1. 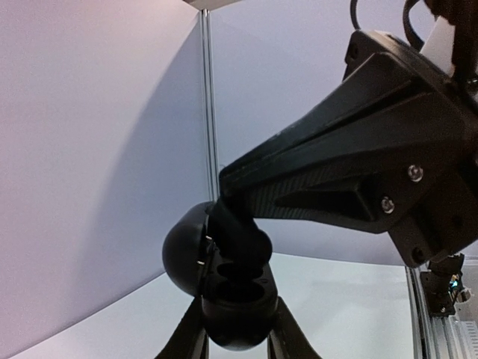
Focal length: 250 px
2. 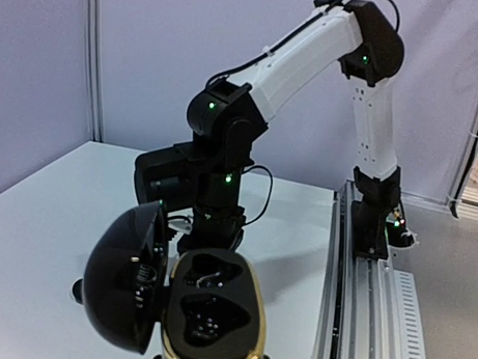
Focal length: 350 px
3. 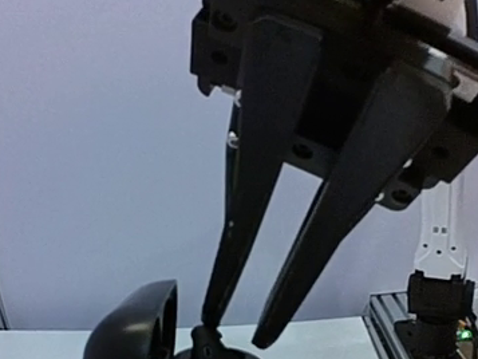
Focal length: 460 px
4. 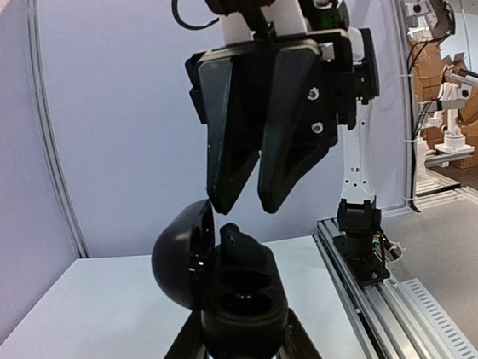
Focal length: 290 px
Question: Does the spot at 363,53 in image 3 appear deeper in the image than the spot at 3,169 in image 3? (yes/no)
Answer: No.

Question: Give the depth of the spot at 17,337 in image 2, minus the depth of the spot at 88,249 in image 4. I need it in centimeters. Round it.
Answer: -47

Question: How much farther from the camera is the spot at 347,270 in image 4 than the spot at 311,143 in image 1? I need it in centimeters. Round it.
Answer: 49

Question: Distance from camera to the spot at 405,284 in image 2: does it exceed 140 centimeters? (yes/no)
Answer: No.

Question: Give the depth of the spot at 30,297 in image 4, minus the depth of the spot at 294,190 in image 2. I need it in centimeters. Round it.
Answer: -26

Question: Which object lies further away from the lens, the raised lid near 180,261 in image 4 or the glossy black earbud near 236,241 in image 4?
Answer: glossy black earbud

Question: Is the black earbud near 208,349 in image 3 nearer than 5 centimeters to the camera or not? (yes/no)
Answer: No.

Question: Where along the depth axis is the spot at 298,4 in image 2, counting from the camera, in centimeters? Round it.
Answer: 74

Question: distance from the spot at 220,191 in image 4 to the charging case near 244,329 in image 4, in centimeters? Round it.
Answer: 6

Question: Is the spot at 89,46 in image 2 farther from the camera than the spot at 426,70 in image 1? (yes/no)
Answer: Yes.

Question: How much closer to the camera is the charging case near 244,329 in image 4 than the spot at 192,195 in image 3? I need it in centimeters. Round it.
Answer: 70

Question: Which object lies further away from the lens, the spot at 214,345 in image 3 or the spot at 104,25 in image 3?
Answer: spot at 104,25 in image 3

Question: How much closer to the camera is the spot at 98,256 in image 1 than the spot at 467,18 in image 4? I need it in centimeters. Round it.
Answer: 242

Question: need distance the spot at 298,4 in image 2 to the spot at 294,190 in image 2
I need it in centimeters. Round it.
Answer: 43

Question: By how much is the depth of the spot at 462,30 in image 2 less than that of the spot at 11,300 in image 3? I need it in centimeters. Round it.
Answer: 16

